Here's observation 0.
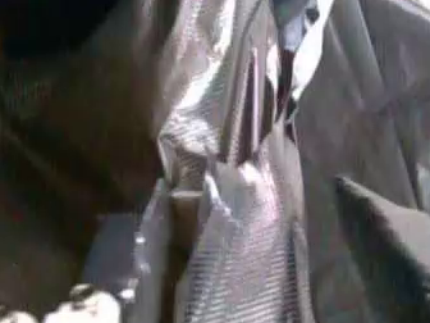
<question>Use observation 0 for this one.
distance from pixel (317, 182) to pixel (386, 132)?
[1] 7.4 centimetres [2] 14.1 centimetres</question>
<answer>1</answer>
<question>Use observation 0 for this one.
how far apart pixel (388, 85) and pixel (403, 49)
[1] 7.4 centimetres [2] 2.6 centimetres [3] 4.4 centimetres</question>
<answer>2</answer>
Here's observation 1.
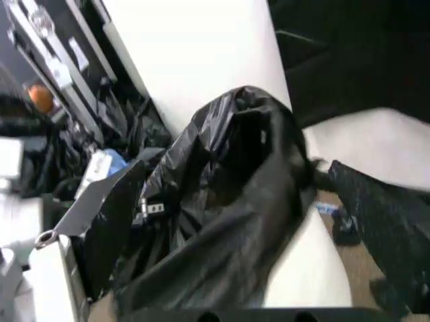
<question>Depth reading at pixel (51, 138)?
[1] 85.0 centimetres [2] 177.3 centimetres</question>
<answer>1</answer>
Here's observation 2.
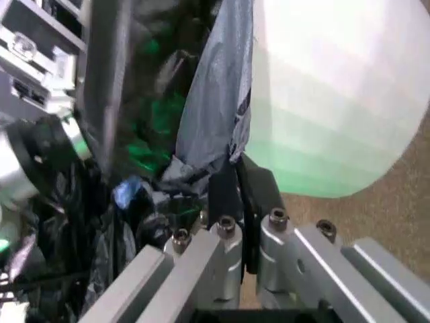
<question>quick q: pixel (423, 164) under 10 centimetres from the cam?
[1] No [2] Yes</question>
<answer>1</answer>
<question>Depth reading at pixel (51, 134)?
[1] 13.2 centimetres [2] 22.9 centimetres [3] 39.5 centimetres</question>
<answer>2</answer>
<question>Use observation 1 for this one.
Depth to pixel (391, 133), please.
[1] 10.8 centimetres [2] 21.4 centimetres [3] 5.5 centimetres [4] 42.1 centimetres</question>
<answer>4</answer>
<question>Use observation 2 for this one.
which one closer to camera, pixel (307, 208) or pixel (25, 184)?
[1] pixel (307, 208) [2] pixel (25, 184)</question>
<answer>2</answer>
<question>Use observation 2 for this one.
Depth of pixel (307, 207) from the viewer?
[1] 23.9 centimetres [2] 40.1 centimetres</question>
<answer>2</answer>
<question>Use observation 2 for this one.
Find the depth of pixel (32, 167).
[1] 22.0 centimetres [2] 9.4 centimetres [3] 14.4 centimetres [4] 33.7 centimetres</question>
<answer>1</answer>
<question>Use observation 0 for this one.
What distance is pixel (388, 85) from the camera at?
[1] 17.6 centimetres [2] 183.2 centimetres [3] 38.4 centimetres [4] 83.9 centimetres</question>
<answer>3</answer>
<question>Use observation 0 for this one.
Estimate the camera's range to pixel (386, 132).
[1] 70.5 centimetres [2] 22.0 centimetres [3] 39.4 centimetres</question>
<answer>3</answer>
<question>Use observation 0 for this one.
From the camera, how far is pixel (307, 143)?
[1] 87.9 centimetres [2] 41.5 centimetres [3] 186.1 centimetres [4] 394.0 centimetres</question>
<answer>2</answer>
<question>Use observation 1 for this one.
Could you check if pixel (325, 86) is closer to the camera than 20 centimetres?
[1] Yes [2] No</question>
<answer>2</answer>
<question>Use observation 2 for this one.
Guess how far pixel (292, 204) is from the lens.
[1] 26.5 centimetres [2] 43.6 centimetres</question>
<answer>2</answer>
